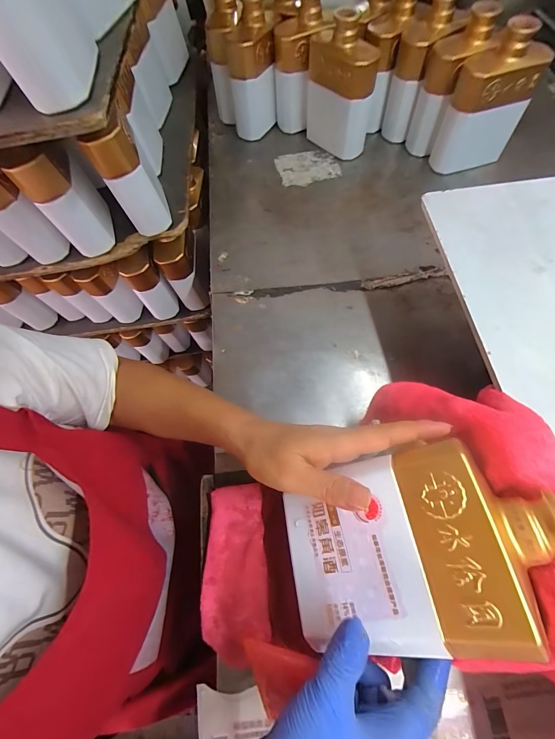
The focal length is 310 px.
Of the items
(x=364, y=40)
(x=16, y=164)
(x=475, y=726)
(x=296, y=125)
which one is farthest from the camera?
(x=296, y=125)

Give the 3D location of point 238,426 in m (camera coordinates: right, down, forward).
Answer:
(-0.033, 0.047, 0.262)

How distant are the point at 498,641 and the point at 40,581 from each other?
0.286 meters

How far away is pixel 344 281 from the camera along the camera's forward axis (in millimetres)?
445

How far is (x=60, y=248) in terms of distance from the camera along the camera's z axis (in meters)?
0.472

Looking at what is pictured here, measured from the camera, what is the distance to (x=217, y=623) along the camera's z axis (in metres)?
0.244

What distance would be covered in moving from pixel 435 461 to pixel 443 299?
29.6 cm

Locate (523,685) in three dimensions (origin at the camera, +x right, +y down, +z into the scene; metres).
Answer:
(0.199, 0.255, 0.254)

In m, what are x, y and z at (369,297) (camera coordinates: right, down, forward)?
(0.125, -0.099, 0.430)

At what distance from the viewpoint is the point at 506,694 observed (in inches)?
9.96

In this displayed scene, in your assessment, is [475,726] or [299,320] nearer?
[475,726]

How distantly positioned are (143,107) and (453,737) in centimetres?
87.3

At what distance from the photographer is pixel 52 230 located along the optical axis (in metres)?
0.446

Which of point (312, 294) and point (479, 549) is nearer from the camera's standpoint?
point (479, 549)

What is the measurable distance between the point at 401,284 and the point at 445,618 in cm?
37.3

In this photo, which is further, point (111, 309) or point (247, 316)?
point (111, 309)

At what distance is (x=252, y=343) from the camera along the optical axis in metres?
0.402

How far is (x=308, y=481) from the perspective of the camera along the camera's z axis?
0.689 feet

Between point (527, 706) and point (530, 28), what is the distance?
67.4 centimetres

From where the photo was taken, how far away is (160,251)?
0.522 m

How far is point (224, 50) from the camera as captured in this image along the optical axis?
1.692ft

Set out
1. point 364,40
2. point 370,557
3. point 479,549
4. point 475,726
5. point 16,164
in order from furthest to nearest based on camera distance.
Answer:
point 364,40, point 16,164, point 475,726, point 370,557, point 479,549

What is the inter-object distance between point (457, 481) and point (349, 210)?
1.472 ft
